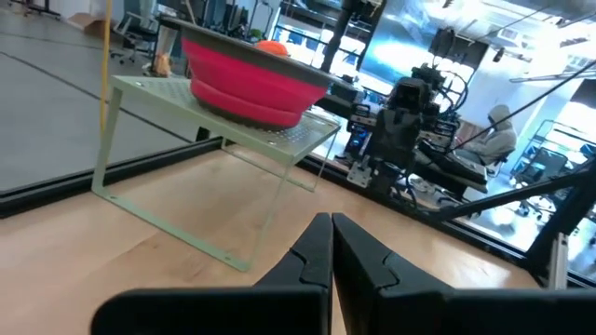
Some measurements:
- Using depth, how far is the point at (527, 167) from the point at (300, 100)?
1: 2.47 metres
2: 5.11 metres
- 2
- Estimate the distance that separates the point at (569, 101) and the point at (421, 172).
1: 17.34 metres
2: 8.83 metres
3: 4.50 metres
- 3
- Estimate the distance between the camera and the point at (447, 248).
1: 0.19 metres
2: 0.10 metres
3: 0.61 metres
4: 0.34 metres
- 3
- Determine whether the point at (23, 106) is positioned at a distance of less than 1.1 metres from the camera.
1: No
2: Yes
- 1
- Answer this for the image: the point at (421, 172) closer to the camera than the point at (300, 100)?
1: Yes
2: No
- 2
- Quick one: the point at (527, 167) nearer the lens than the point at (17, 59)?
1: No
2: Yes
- 1
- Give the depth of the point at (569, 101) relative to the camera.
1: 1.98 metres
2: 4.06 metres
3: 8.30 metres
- 2
